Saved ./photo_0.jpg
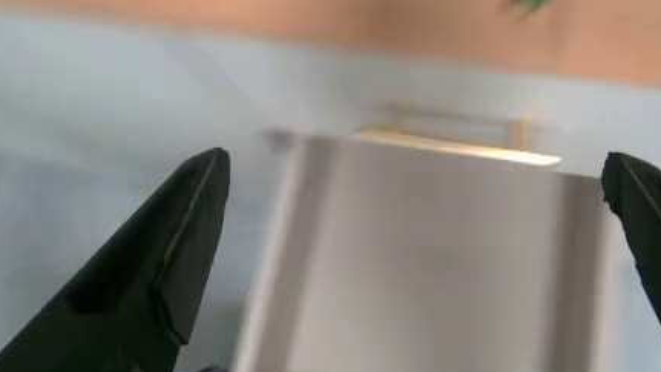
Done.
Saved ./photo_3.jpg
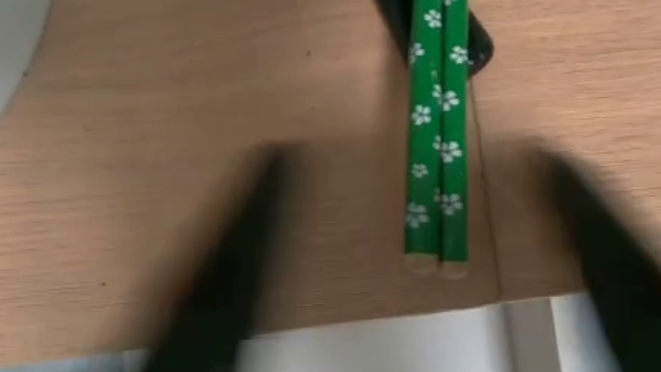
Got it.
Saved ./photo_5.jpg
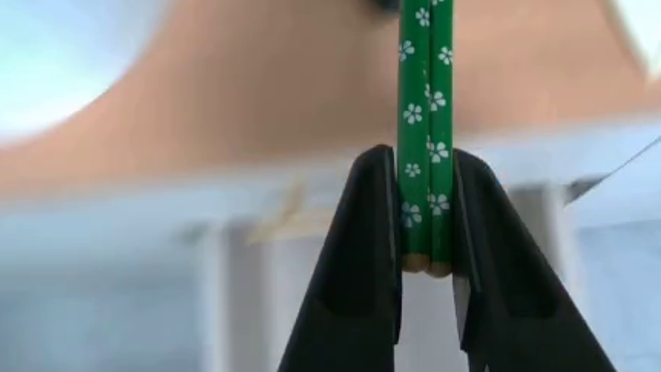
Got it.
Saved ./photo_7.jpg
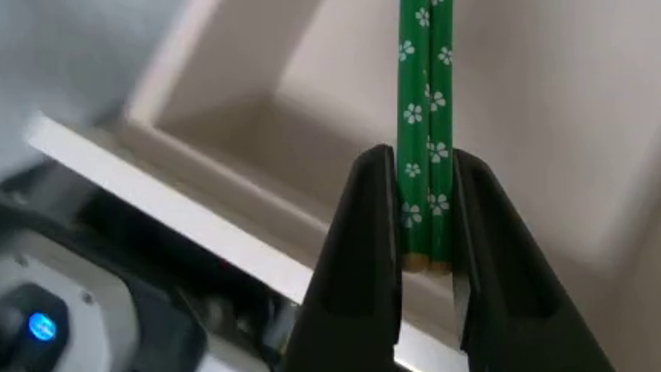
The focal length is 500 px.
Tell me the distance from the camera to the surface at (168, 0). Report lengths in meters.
About 0.852 m

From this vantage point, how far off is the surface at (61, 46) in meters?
About 0.916 m

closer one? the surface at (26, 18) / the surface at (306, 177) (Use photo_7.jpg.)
The surface at (306, 177)

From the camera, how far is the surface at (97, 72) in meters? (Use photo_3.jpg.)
About 0.144 m

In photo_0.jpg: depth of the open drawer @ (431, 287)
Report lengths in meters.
About 0.604 m

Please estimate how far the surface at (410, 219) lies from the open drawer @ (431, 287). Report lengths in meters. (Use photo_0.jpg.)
About 0.087 m

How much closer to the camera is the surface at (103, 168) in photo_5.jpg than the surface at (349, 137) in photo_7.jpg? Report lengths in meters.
0.164 m

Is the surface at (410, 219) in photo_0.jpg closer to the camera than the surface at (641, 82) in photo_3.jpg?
No

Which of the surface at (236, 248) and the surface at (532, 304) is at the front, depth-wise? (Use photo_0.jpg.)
The surface at (532, 304)

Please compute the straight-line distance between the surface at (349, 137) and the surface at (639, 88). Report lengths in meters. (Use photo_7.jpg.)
About 0.228 m

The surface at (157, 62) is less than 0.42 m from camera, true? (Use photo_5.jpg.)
Yes

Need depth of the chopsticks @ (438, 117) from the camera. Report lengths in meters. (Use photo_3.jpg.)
About 0.115 m

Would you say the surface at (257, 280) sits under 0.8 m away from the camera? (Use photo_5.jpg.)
Yes

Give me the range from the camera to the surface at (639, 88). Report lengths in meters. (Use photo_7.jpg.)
About 0.354 m

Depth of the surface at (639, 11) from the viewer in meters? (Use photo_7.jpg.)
About 0.355 m

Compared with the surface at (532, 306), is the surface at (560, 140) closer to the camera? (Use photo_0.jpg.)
Yes

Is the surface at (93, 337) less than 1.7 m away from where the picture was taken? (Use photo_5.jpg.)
Yes

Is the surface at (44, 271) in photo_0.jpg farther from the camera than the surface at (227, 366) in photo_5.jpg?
Yes

